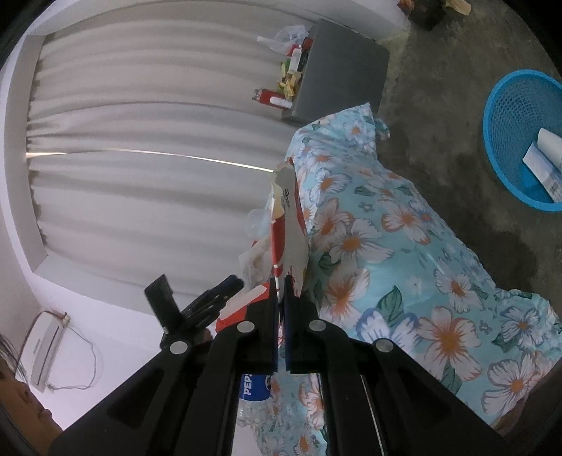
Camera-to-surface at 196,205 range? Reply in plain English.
It's roughly 120.9 centimeters from the lens.
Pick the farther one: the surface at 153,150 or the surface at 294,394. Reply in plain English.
The surface at 153,150 is the farther one.
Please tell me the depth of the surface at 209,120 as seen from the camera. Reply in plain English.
98.2 centimeters or so.
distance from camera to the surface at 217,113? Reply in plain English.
It's 97.0 centimeters away.
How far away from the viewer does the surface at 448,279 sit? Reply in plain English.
15.2 centimeters.
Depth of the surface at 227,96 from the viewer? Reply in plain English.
About 100.4 centimeters from the camera.
